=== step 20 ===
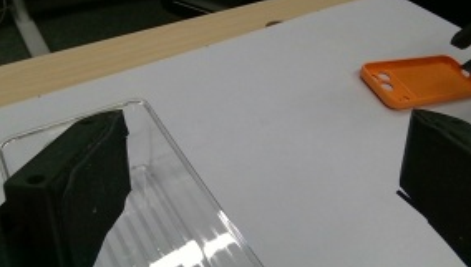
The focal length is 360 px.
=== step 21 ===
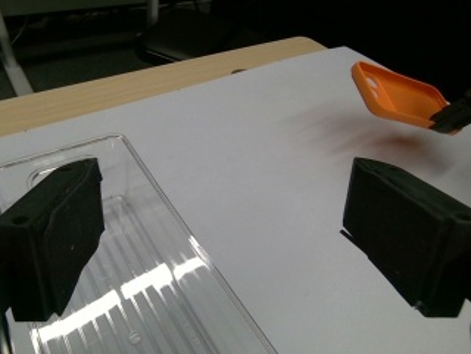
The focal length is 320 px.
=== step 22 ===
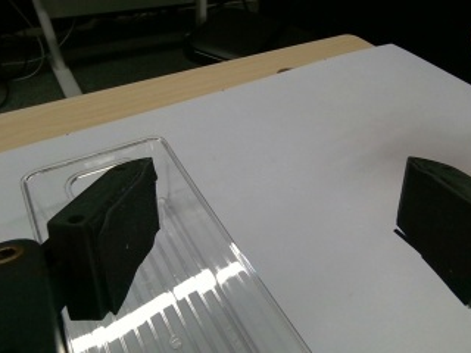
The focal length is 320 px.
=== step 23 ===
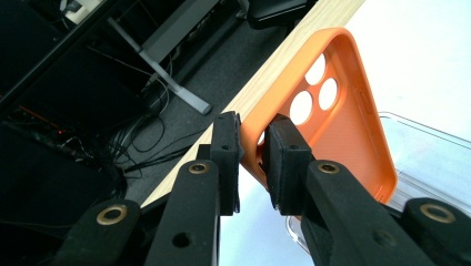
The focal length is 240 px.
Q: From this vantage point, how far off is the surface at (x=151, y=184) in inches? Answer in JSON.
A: {"estimate_in": 52.3}
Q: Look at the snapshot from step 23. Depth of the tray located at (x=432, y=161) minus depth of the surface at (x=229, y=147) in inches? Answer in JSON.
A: {"estimate_in": 4.2}
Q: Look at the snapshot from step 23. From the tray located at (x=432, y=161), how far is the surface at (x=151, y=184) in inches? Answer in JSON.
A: {"estimate_in": 52.0}
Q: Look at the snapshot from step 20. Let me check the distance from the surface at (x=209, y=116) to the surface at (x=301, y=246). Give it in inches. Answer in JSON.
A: {"estimate_in": 6.2}
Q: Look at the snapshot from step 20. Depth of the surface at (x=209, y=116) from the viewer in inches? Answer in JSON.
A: {"estimate_in": 14.5}
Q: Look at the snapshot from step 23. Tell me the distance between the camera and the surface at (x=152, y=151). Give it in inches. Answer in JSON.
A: {"estimate_in": 58.1}
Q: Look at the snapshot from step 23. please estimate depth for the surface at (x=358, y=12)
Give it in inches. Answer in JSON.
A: {"estimate_in": 12.6}
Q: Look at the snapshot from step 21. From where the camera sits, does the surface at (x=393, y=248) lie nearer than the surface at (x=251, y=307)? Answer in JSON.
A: {"estimate": true}
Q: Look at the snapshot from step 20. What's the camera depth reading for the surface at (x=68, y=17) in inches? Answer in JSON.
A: {"estimate_in": 64.8}
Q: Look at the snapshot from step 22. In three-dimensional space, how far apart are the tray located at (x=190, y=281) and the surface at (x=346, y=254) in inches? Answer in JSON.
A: {"estimate_in": 5.4}
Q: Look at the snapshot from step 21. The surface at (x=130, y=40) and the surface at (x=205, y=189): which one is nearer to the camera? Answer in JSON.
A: {"estimate": "surface at (x=205, y=189)"}
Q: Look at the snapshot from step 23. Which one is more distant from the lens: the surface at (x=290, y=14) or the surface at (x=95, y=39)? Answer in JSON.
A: {"estimate": "surface at (x=95, y=39)"}
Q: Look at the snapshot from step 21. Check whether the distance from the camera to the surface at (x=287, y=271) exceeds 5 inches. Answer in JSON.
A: {"estimate": true}
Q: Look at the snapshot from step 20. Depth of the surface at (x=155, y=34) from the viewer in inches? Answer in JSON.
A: {"estimate_in": 19.7}
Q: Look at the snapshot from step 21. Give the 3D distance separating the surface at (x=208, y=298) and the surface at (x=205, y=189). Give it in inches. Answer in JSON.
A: {"estimate_in": 4.4}
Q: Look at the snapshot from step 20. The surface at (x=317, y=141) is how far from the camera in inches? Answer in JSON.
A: {"estimate_in": 14.1}
